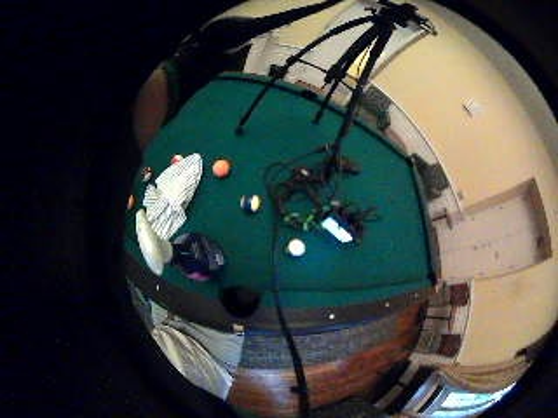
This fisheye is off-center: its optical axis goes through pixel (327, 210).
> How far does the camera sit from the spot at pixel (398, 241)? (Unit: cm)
66.0 centimetres.
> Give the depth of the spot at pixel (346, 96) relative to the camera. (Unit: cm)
142.6 centimetres.
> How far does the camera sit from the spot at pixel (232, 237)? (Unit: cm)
33.8 centimetres.
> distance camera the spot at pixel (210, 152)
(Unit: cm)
36.9 centimetres.
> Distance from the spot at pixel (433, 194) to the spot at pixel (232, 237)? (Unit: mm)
2608 millimetres.
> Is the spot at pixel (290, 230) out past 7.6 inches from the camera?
Yep.
